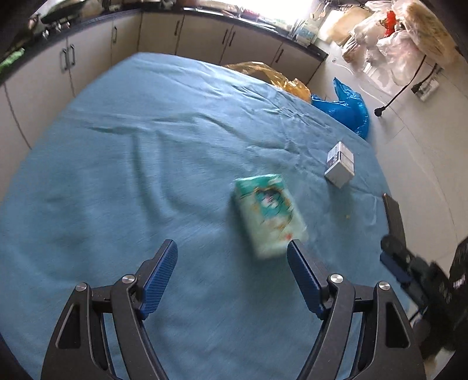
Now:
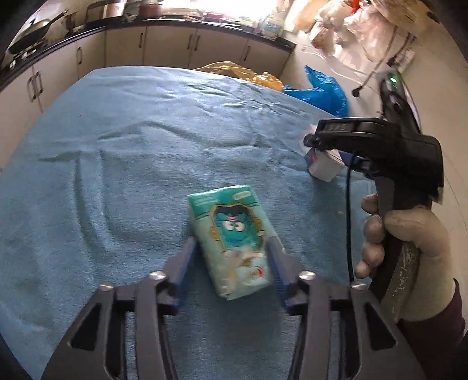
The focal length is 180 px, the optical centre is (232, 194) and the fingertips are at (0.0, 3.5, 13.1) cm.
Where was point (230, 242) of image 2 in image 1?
[267, 215]
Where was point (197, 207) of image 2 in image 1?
[242, 188]
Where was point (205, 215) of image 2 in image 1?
[249, 195]
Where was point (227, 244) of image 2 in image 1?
[264, 216]
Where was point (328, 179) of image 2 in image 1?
[340, 185]
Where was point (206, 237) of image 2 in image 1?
[249, 210]
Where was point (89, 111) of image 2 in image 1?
[141, 93]
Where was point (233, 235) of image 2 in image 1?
[269, 210]
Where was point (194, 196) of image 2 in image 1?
[240, 180]
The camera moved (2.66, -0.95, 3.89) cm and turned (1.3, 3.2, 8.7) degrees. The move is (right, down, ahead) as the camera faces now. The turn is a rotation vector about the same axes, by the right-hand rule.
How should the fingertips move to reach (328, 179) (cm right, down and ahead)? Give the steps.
In image 1: (340, 185)
Lens distortion: too large to triangulate
Estimated depth ≈ 21.3 cm
Right of the camera ≈ 12.6 cm
Down from the camera ≈ -2.0 cm
Offset = (right, down, depth) − fingertips = (12.6, -2.0, 21.3) − (0.0, 3.5, 13.1) = (12.6, -5.5, 8.2) cm
If I closed now, would that point be between the fingertips? no
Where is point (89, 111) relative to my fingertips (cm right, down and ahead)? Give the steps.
In image 1: (141, 93)
Lens distortion: too large to triangulate
Estimated depth ≈ 16.5 cm
Right of the camera ≈ -19.4 cm
Down from the camera ≈ -11.3 cm
Offset = (right, down, depth) − fingertips = (-19.4, -11.3, 16.5) − (0.0, 3.5, 13.1) = (-19.4, -14.8, 3.4) cm
If I closed now, would that point be between the fingertips? no
